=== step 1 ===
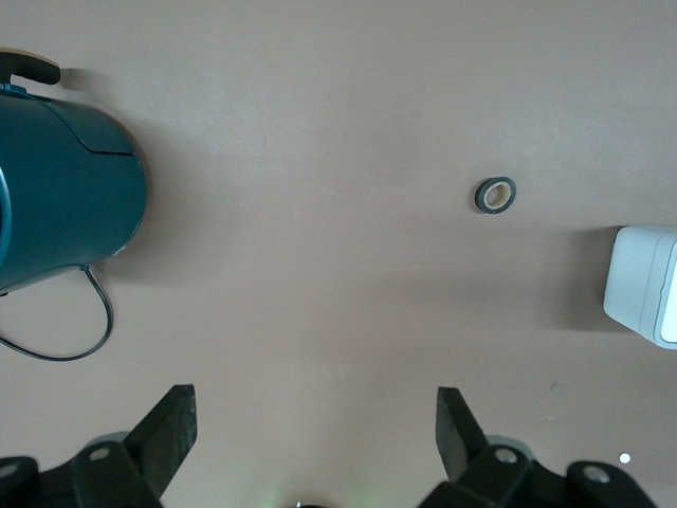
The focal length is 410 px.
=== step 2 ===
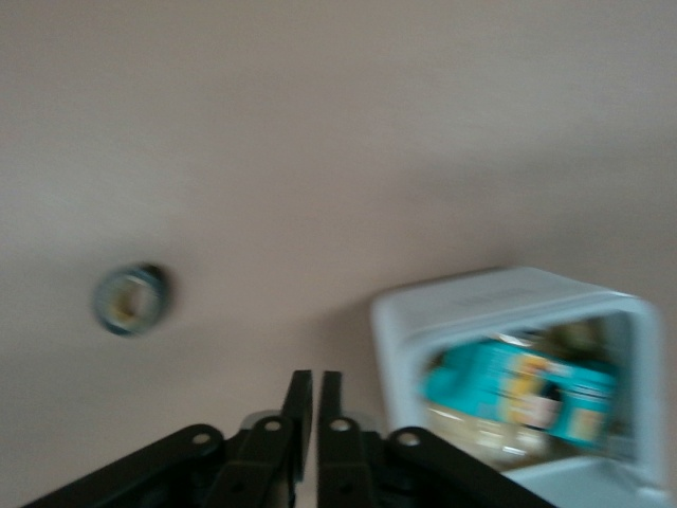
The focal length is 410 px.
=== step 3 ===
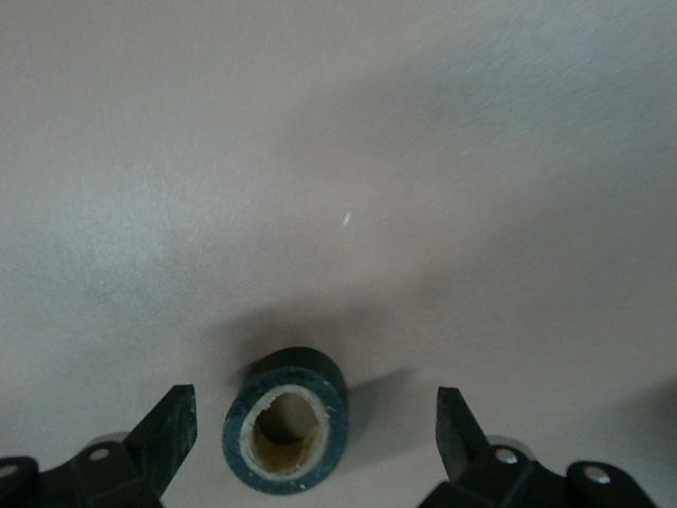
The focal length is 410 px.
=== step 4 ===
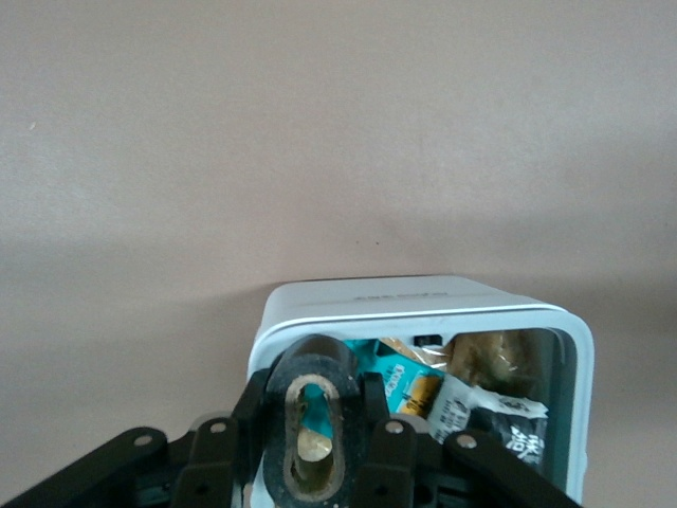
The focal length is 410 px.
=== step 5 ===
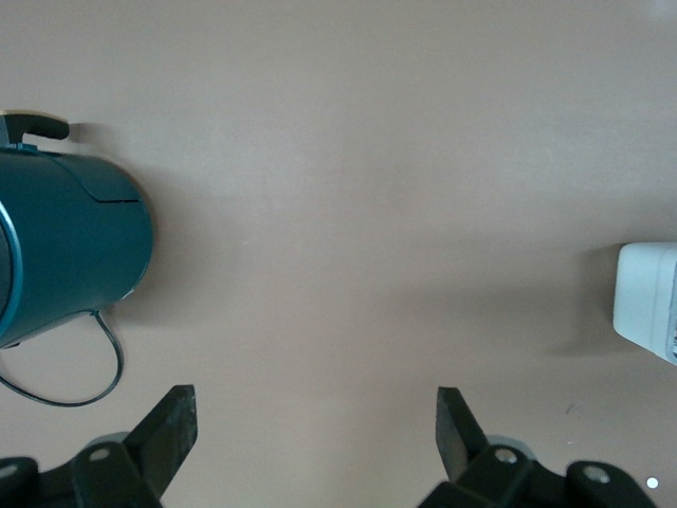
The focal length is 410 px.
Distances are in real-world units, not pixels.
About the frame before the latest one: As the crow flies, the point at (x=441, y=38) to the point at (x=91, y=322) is 12 in.
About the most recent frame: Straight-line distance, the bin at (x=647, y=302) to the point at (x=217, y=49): 27 in.
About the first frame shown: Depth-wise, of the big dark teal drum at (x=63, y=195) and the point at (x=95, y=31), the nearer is the big dark teal drum at (x=63, y=195).
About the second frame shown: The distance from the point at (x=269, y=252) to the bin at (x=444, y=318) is 6 in.
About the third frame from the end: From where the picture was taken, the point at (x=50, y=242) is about 6 in away.
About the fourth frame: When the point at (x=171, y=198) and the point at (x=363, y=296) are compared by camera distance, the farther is the point at (x=171, y=198).
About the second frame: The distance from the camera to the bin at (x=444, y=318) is 9 in.
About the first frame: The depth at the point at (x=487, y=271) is 25 in.
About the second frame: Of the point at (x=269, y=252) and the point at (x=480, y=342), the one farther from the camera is the point at (x=269, y=252).
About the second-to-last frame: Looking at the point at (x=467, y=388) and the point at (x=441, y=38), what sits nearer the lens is the point at (x=467, y=388).
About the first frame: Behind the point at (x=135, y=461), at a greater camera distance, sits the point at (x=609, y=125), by 18 in.
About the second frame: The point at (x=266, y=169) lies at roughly 12 in from the camera.
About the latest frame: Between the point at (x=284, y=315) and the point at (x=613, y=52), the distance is 24 in.
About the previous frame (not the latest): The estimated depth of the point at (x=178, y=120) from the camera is 10 in.
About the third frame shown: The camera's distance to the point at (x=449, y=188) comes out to 6 in.
